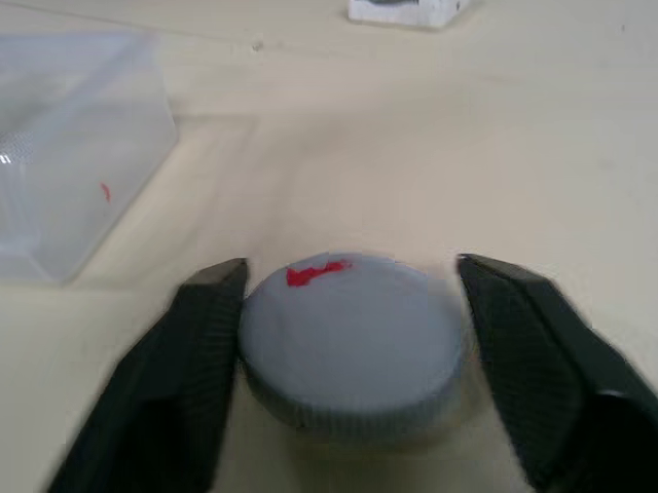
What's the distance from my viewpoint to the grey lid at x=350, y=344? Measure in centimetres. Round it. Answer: Looks like 8 cm.
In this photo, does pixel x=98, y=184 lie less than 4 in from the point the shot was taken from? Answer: No.
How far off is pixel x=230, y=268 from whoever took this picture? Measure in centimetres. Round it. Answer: It's roughly 9 cm from the lens.
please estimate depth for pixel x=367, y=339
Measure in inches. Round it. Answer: It's 3 in away.
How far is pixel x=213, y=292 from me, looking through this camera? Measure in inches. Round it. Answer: Somewhere near 3 in.
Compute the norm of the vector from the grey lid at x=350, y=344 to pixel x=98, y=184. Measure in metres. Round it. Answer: 0.12 m or so.
